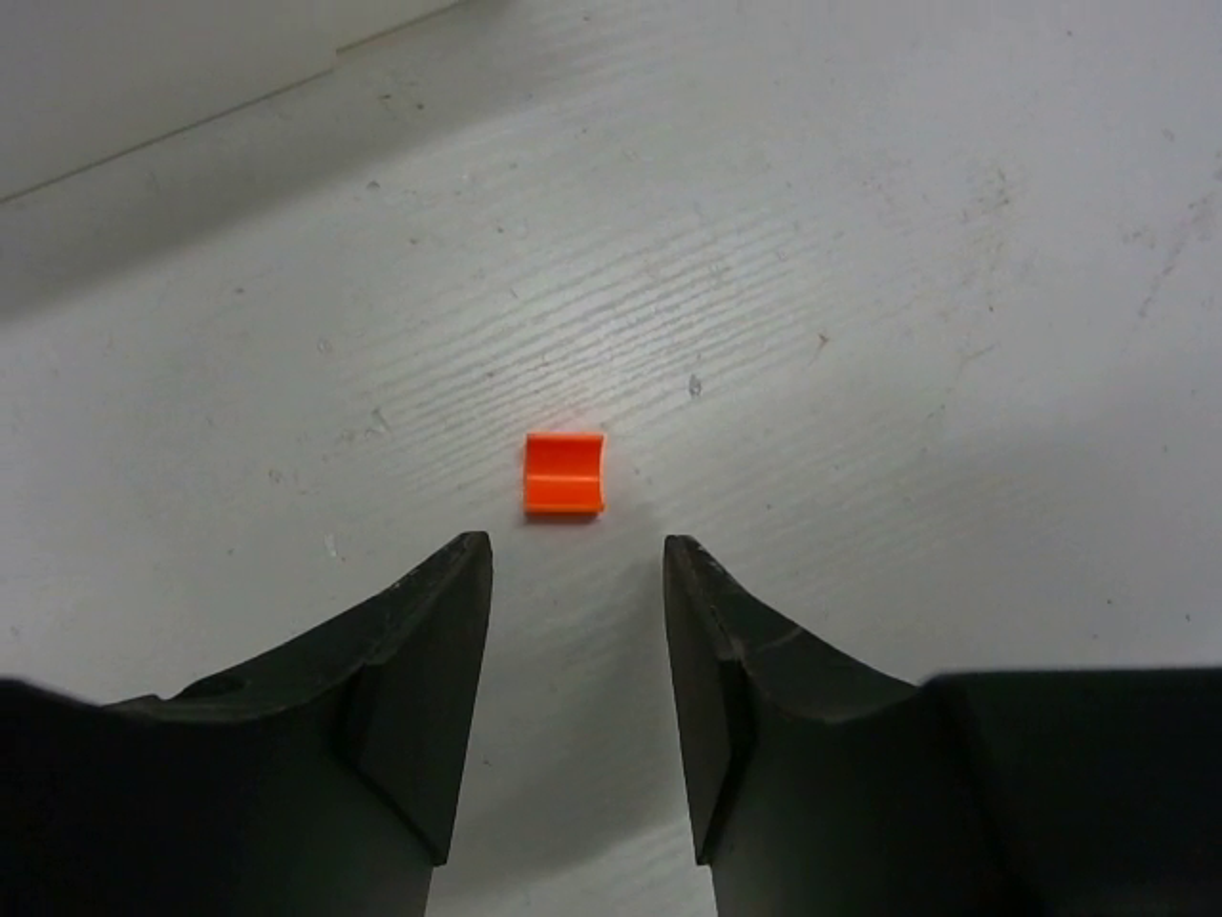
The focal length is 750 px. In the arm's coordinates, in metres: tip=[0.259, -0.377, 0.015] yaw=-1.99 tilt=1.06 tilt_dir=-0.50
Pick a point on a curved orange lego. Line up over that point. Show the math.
Curved orange lego: pixel (562, 482)
Spot straight below the gripper: (582, 552)
Gap right in the image ≈ -0.004 m
Gap up in the image ≈ 0.015 m
Image right, in the arm's axes = (cos(yaw), sin(yaw)) = (cos(-1.99), sin(-1.99)) = (-0.407, -0.913)
Image up, in the arm's axes = (-sin(yaw), cos(yaw)) = (0.913, -0.407)
Move = gap right * image right + gap up * image up = -0.004 * (-0.407, -0.913) + 0.015 * (0.913, -0.407) = (0.015, -0.002) m
Target = tip + move = (0.259, -0.377) + (0.015, -0.002) = (0.274, -0.379) m
Distance to move = sqrt(0.015^2 + (-0.002)^2) = 0.015 m
Lined up to begin with (within 0.02 m)? 0.015 < 0.02, so yes
